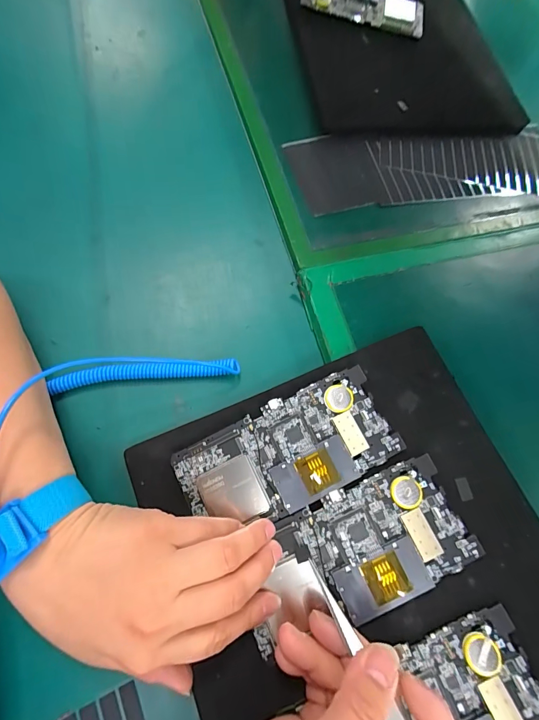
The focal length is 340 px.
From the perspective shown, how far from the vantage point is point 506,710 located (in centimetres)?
20.8

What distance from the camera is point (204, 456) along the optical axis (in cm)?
25.4

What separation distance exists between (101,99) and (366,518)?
59.1 centimetres

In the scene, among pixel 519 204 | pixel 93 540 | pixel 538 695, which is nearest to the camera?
pixel 93 540

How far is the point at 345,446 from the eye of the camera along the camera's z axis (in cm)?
25.4

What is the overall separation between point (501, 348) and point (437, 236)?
0.486 metres

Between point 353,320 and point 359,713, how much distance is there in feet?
0.800

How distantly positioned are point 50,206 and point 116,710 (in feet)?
2.516

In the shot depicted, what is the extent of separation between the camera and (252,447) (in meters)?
0.256

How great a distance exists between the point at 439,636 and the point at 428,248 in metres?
0.300

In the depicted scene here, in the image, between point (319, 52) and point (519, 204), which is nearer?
point (519, 204)

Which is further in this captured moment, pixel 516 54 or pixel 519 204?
pixel 516 54

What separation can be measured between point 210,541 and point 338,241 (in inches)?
10.55

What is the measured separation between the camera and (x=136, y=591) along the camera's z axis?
0.576ft

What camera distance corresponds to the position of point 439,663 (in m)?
0.221

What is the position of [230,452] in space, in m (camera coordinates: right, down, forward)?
(-0.029, 0.068, 0.255)

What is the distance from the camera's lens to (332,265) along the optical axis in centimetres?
31.2

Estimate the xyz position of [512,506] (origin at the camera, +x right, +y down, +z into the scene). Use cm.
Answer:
(16.6, 10.0, 24.7)

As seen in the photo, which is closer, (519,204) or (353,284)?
(353,284)

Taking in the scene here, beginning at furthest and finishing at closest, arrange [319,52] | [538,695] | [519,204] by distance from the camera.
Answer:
1. [319,52]
2. [519,204]
3. [538,695]

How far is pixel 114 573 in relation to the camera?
0.177 meters

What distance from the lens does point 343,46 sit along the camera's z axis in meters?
0.393

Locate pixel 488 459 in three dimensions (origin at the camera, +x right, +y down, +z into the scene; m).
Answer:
(0.156, 0.071, 0.254)
